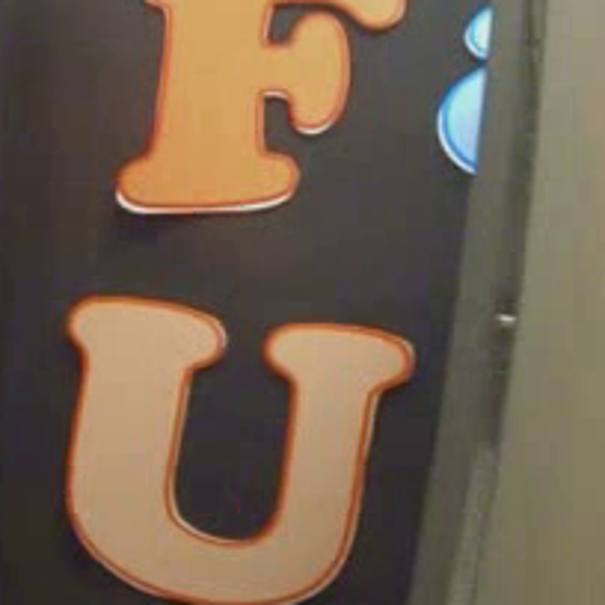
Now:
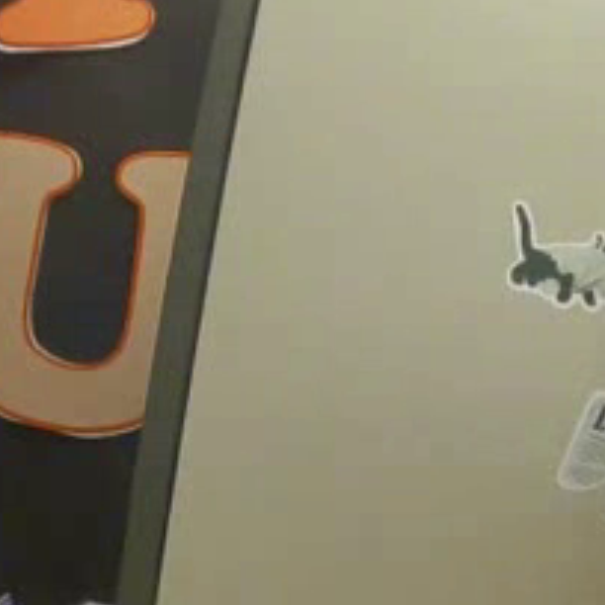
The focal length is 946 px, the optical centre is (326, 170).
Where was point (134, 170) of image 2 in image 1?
[286, 343]
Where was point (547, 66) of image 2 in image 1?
out of view
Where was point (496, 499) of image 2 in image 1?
out of view
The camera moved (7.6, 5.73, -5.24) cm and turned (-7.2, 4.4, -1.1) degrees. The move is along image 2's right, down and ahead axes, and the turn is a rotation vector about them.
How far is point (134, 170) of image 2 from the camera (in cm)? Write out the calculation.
In image 1: (286, 343)
Lens distortion: too large to triangulate
Depth ≈ 81.9 cm
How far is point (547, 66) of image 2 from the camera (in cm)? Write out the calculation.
In image 1: out of view, so can't triangulate
Depth ≈ 37.7 cm
